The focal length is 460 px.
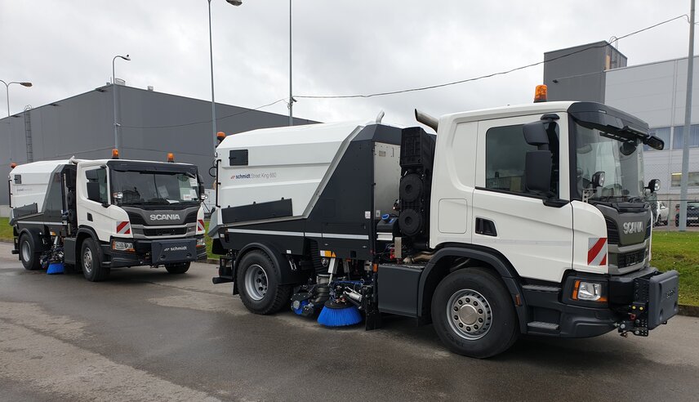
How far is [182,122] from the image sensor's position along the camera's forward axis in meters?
39.2

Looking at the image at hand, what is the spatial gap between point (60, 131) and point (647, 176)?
151ft

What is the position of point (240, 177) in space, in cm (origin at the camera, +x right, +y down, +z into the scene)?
(-174, -37, 737)

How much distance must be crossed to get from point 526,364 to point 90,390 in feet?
14.1

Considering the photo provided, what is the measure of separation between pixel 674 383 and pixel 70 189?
11795mm

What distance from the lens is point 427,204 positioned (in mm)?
5539

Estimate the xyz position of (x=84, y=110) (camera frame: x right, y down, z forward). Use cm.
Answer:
(-2186, -744, 3812)

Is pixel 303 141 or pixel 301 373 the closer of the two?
pixel 301 373

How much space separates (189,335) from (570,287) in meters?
4.63

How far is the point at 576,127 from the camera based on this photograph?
4.41 meters

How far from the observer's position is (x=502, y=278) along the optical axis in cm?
470

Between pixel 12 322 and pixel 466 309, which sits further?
pixel 12 322

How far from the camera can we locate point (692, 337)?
5812mm

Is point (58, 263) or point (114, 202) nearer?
point (114, 202)

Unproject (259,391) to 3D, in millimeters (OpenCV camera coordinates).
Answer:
(-821, 1736, 4207)

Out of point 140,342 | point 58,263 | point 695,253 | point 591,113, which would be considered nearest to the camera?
point 591,113

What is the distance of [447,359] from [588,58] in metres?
38.9

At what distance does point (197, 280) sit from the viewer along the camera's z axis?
413 inches

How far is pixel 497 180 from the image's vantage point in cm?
480

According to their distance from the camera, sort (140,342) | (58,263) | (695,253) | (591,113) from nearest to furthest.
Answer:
(591,113) → (140,342) → (695,253) → (58,263)

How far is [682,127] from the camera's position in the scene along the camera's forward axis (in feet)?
108

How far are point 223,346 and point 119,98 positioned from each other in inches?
1367

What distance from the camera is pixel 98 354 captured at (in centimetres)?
534
